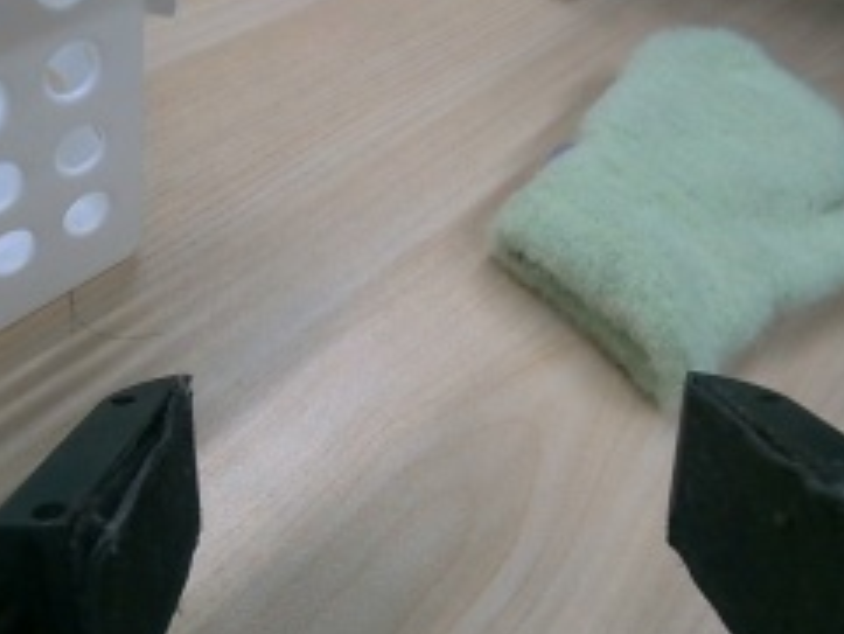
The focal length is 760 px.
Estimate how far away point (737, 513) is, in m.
0.082
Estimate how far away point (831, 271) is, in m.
0.177
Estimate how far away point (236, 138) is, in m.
0.183
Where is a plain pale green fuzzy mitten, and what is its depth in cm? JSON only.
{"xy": [681, 232], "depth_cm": 16.6}
